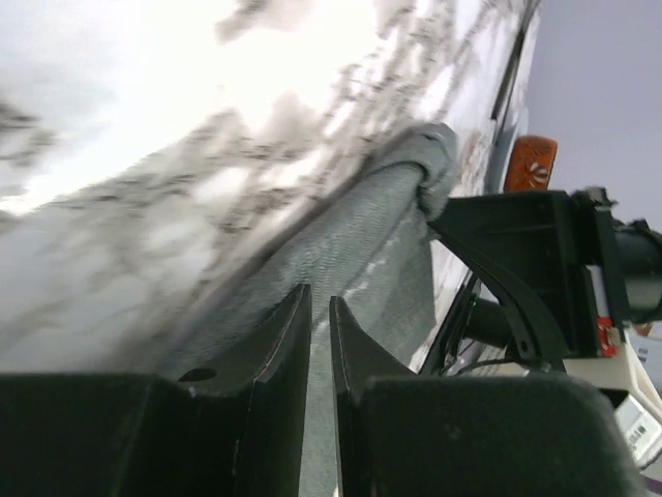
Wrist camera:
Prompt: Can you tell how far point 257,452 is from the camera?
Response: About 65 millimetres.

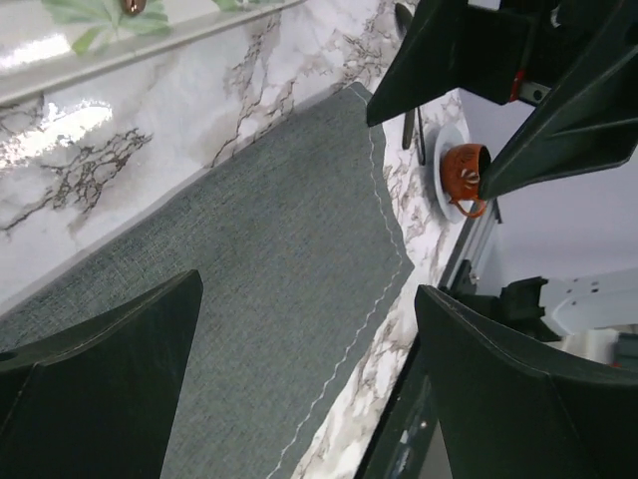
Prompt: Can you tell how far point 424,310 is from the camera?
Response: About 137 millimetres.

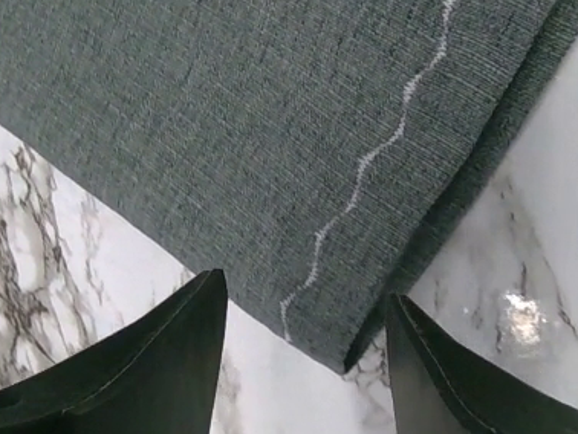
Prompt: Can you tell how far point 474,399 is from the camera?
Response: About 80 millimetres.

